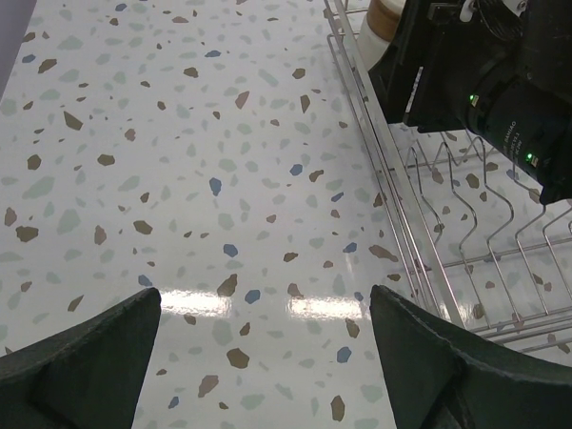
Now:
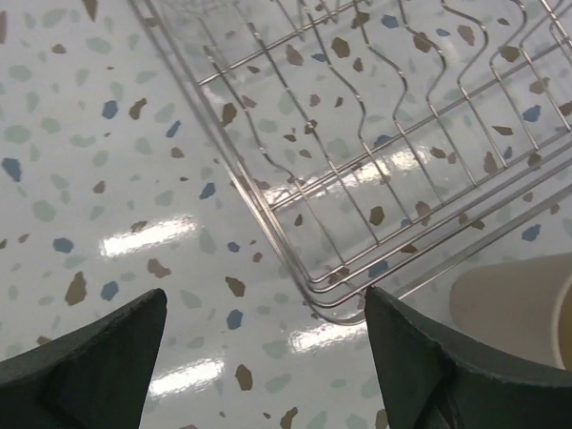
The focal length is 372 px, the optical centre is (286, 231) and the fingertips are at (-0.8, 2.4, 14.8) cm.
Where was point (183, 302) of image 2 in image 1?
[307, 326]
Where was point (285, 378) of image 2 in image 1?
[372, 423]
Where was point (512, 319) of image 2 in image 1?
out of view
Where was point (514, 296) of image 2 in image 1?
out of view
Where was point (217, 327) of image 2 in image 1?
[328, 356]
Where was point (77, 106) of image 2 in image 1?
[274, 160]
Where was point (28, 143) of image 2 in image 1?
[232, 173]
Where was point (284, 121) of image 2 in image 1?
[421, 217]
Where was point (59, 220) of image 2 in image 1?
[234, 232]
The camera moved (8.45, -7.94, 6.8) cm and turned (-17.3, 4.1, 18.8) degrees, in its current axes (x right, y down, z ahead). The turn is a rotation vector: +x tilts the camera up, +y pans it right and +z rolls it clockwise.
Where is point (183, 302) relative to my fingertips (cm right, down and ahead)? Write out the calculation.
Same point in image 1: (307, 326)
Lens distortion: small
With the camera's turn undone = (307, 326) rotated by (17.3, -4.1, -18.8) degrees = (291, 206)
Shift in x = 291 - 183 = 108 px
Pixels from centre = 291 - 286 = 5 px
Depth = (focal length × move right - pixels from centre × move ahead) / shift = (372 × 8.45 - 5 × 6.8) / 108 = (3143.4 - 34) / 108 = 3109.4 / 108 = 28.8 cm
Right of the camera = (x - centre x) × depth / focal length = (183 - 286) × 28.8 / 372 = -8.0 cm
Down from the camera = (y - centre y) × depth / focal length = (302 - 231) × 28.8 / 372 = 5.5 cm
From the fingertips = (right, down, depth) - fingertips = (-8.0, 5.5, 28.8) - (-0.8, 2.4, 14.8) = (-7.2, 3.1, 14.0) cm
Would the fingertips close on that exact spot? no
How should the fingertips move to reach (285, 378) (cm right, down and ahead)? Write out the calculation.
Same point in image 1: (372, 423)
Lens distortion: small
With the camera's turn undone = (372, 423) rotated by (17.3, -4.1, -18.8) degrees = (372, 268)
Shift in y = 268 - 378 = -110 px
Pixels from centre = 268 - 231 = 37 px
Depth = (focal length × move down - pixels from centre × move ahead) / shift = (372 × (-7.94) - 37 × 6.8) / (-110) = (-2953.68 - 251.6) / (-110) = -3205.28 / (-110) = 29.1 cm
Right of the camera = (x - centre x) × depth / focal length = (285 - 286) × 29.1 / 372 = -0.1 cm
Down from the camera = (y - centre y) × depth / focal length = (378 - 231) × 29.1 / 372 = 11.5 cm
From the fingertips = (right, down, depth) - fingertips = (-0.1, 11.5, 29.1) - (-0.8, 2.4, 14.8) = (0.7, 9.1, 14.3) cm
Would the fingertips close on that exact spot? no
